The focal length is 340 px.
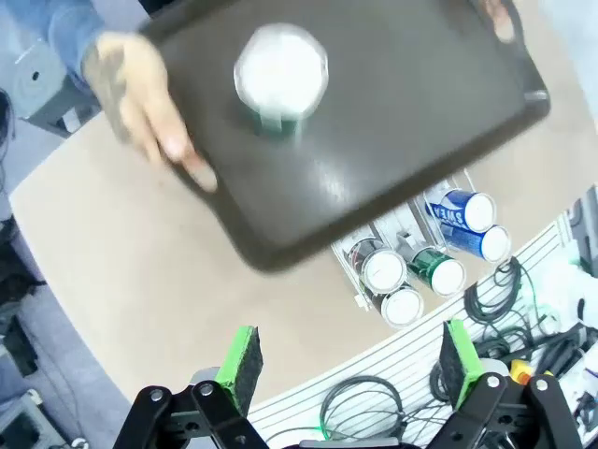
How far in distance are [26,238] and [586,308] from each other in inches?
47.07

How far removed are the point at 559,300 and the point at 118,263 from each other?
97.3 cm

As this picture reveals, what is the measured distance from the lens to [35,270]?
1.371 meters

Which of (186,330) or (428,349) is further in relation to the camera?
(428,349)

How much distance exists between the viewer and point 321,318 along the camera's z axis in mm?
559

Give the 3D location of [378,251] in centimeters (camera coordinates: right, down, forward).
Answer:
(9.8, 2.8, 40.0)

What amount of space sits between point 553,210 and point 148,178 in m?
0.771

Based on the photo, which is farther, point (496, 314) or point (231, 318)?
point (496, 314)

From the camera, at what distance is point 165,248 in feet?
1.723

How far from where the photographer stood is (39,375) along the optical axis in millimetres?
1462

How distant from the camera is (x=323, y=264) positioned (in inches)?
21.43

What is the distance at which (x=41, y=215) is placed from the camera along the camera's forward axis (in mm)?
502

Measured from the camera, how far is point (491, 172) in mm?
538

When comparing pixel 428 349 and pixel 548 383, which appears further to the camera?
pixel 428 349

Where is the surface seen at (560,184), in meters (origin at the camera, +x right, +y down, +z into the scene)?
(0.547, -0.089, 0.552)

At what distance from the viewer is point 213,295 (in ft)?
1.776

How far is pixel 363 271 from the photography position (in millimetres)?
399

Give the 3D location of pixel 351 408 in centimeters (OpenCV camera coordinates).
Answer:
(13.4, 43.9, 74.1)

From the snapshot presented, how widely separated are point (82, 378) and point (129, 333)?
4.710ft

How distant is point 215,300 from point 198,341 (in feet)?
0.284

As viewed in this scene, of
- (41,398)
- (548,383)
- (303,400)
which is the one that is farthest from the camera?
(41,398)

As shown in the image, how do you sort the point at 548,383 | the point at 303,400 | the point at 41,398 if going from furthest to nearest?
the point at 41,398, the point at 303,400, the point at 548,383
